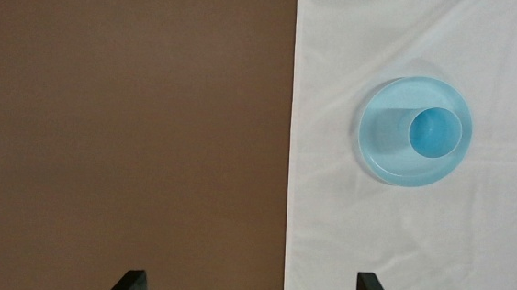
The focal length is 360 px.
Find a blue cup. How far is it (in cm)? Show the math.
Pixel: (435, 132)
Edges: (410, 132), (460, 132)
Size in the image = 460 - 410 = 50 px
Actual size ≈ 7.9 cm
Depth = focal length × actual size / size in the image = 360 × 7.9 / 50 = 56.9 cm
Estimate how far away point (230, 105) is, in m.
0.610
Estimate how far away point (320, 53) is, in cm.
58.1
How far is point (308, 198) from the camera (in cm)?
63.8
